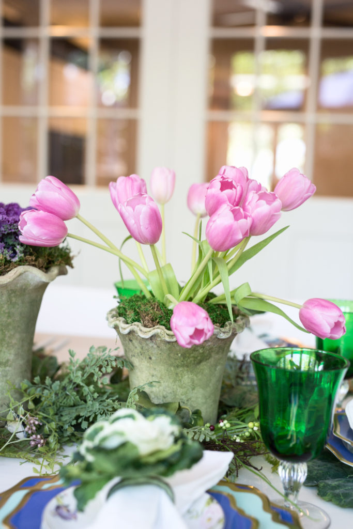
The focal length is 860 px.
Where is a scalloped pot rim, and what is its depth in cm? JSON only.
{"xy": [166, 332], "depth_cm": 93.9}
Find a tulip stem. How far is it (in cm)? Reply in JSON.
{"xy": [111, 251], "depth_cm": 98.9}
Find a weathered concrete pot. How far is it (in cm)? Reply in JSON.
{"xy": [178, 363], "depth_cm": 96.4}
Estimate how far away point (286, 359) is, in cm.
90.1
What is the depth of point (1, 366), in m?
1.011
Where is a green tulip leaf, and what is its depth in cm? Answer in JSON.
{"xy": [266, 308], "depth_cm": 96.8}
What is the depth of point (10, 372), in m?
1.020
